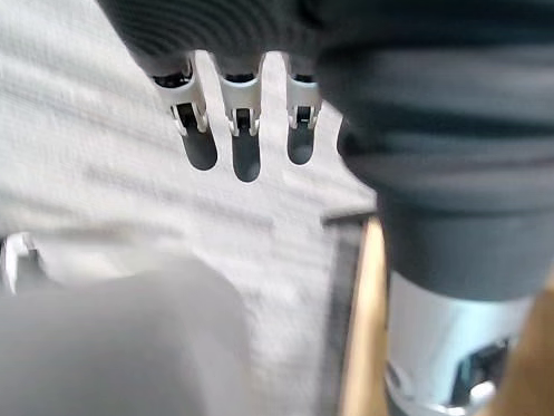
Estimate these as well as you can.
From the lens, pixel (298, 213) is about 25 inches away.
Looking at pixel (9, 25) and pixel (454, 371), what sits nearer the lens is pixel (454, 371).
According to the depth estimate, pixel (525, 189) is 2 inches from the camera.
